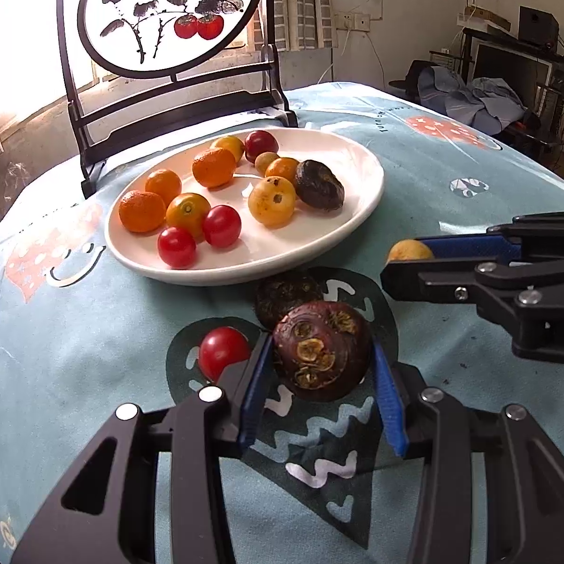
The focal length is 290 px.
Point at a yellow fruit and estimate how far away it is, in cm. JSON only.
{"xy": [410, 251], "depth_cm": 12.8}
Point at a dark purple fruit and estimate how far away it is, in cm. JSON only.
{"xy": [320, 355], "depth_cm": 10.5}
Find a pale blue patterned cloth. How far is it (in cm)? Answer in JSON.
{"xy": [461, 180], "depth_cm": 28.8}
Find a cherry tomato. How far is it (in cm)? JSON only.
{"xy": [224, 351], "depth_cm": 13.3}
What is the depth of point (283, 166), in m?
0.23
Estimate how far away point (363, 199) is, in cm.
22.8
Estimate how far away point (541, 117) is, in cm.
89.3
